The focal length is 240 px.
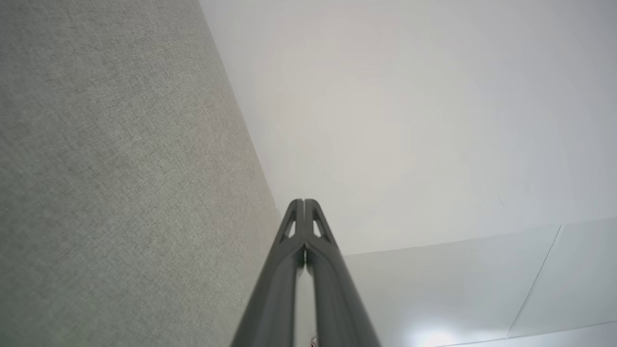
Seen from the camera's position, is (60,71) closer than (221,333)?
Yes

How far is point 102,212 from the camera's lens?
0.141 meters

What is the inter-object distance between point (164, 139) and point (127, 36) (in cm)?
8.7

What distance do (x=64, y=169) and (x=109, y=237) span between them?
48 millimetres

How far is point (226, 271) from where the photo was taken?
253mm

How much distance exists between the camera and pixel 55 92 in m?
0.127

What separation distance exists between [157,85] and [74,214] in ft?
0.423

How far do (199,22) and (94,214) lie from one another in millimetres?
291

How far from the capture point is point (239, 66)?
0.540 meters

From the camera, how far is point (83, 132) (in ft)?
0.455

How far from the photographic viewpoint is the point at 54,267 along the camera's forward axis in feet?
0.373

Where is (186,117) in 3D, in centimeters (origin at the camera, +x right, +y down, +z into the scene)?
(-12.4, -4.8, 23.9)

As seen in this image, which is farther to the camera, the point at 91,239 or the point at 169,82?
the point at 169,82

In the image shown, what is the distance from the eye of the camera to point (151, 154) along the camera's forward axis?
186mm

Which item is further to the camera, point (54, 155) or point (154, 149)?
point (154, 149)

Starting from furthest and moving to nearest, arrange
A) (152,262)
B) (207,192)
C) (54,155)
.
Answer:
(207,192) → (152,262) → (54,155)

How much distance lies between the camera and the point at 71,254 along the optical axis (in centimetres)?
12.2

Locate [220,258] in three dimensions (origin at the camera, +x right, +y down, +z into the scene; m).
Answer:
(-0.093, 0.099, 0.245)

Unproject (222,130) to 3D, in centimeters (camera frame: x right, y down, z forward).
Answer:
(-11.3, -4.5, 31.0)

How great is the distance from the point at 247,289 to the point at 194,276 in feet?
0.347

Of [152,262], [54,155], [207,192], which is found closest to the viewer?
[54,155]

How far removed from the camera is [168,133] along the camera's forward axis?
0.209 meters

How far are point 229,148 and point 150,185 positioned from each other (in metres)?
0.141
